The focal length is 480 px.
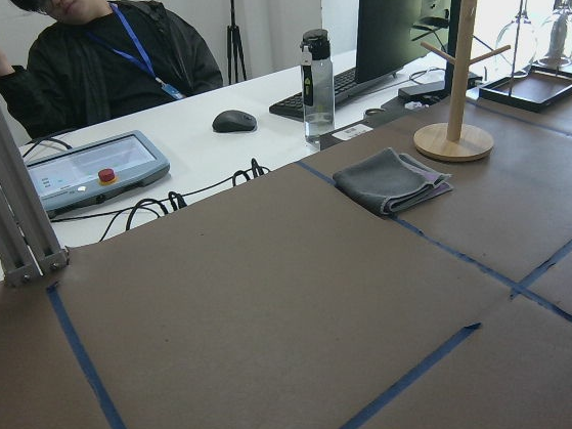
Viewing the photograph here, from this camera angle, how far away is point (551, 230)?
0.577 m

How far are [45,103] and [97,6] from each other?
347 millimetres

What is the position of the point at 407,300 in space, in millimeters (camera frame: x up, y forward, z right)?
(-91, 502, 129)

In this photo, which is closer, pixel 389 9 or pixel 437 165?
pixel 437 165

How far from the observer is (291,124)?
1.147 meters

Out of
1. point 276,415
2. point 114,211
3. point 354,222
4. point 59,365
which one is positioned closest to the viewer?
point 276,415

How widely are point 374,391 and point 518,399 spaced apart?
0.395 feet

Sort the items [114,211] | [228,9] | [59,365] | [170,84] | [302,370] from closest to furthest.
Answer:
[302,370] → [59,365] → [114,211] → [170,84] → [228,9]

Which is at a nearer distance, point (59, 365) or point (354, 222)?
point (59, 365)

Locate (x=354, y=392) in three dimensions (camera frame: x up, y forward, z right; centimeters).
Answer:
(-15.6, 41.8, 6.0)

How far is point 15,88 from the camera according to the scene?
130.0 centimetres

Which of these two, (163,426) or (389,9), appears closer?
(163,426)

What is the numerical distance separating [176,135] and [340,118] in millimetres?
396

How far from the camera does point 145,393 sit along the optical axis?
438 millimetres

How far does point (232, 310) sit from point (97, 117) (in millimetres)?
1079

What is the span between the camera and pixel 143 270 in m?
0.582

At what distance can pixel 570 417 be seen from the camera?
1.244 ft

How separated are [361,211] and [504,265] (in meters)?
0.194

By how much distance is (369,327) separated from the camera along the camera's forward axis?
478 mm

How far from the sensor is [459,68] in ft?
2.286

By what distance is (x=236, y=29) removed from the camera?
2.638m

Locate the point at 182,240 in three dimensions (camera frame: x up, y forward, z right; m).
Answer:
(-0.033, 0.627, -0.135)

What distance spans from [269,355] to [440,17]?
936 millimetres
